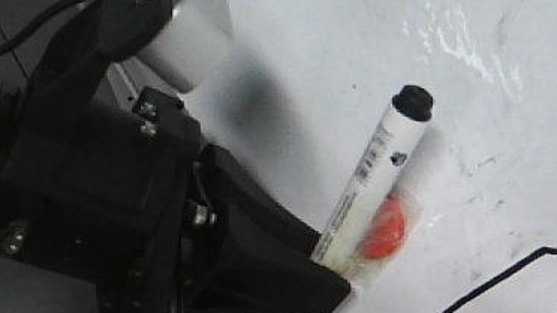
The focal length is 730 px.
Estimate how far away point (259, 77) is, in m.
0.361
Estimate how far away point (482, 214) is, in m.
0.280
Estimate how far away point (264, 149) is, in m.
0.354
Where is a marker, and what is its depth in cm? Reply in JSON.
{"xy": [403, 123], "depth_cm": 26.5}
